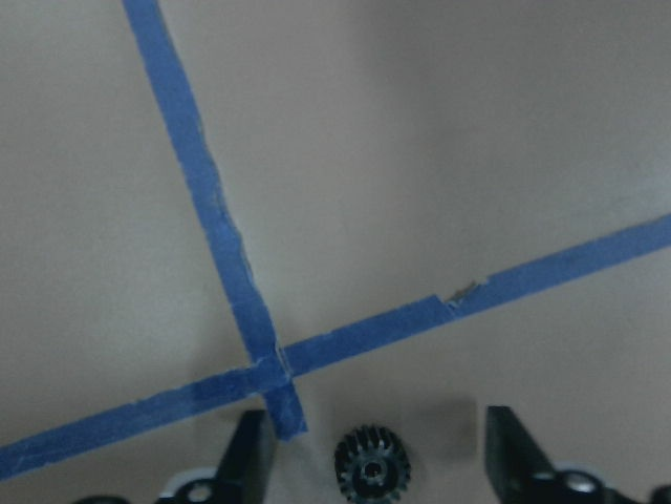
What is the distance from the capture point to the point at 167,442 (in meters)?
0.146

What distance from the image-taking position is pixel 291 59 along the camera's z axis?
0.138 metres

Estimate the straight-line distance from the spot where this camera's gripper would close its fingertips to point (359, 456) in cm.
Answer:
1.5

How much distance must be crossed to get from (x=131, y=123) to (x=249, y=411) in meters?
0.090

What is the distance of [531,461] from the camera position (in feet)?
0.388

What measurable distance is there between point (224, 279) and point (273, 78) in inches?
2.34

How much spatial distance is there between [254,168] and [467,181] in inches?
2.48

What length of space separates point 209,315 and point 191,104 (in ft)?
0.199

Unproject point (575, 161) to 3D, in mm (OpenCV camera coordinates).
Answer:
(72, -28, 148)

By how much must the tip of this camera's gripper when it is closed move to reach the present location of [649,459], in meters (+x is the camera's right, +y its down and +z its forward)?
(0.091, 0.011, 0.000)

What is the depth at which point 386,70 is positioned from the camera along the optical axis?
0.460ft

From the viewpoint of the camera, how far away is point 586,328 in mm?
154

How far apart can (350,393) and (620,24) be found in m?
0.137

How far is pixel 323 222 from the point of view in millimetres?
143

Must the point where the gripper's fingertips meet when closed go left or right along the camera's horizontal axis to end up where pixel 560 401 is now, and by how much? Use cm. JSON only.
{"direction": "right", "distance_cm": 5.9}

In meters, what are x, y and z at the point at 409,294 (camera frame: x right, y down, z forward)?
(0.022, 0.012, 0.148)

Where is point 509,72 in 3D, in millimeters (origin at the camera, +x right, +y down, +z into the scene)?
(50, -53, 143)

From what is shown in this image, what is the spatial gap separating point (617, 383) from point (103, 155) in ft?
0.563

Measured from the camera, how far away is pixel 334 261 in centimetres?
14.5

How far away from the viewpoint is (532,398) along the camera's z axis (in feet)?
0.507

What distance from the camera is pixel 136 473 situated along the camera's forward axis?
0.146 meters
